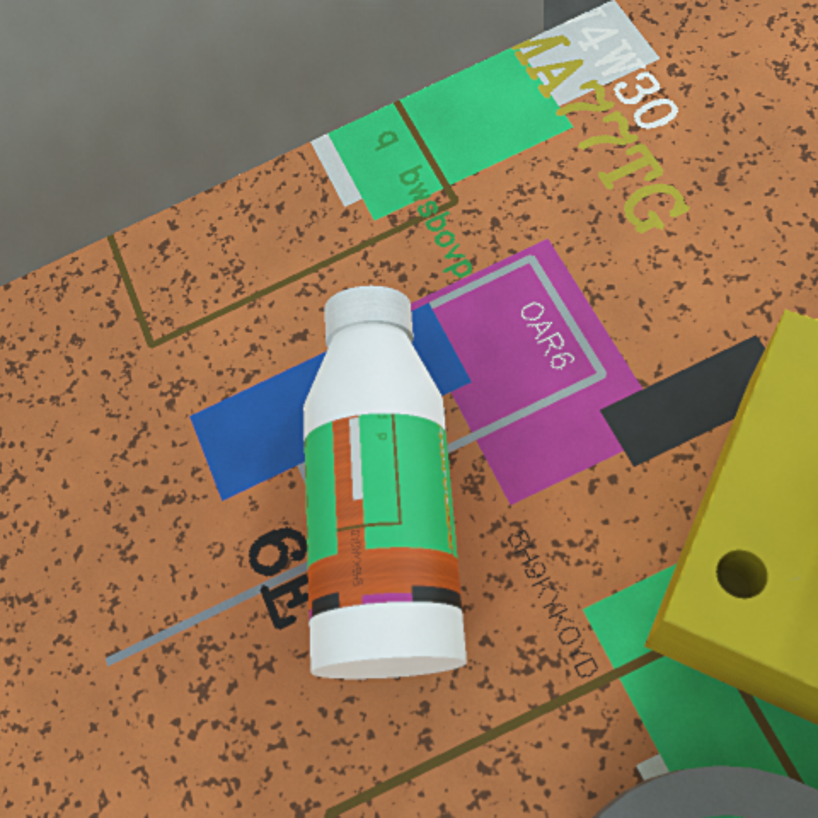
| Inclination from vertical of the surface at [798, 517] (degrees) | 90 |
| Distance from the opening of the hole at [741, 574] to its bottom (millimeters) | 24 |
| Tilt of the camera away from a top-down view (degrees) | 23 |
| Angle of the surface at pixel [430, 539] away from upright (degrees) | 43 |
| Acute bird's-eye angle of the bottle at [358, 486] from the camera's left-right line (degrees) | 86 |
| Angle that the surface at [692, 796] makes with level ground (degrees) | 0 |
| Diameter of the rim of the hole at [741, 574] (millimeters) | 13 |
